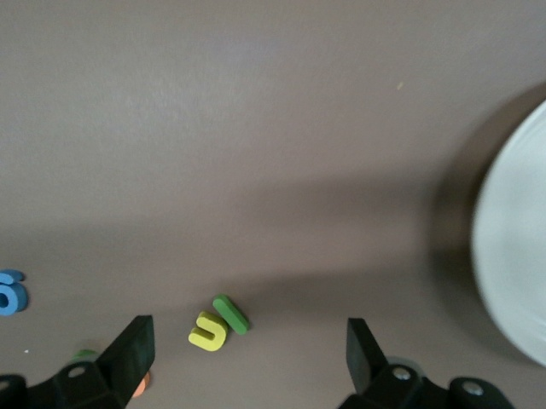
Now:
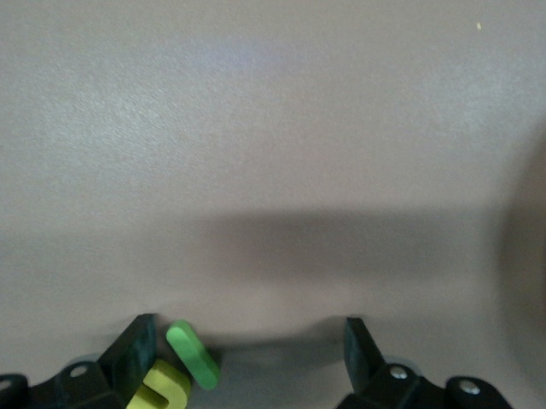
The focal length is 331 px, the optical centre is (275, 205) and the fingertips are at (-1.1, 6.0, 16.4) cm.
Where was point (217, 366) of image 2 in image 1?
[246, 321]
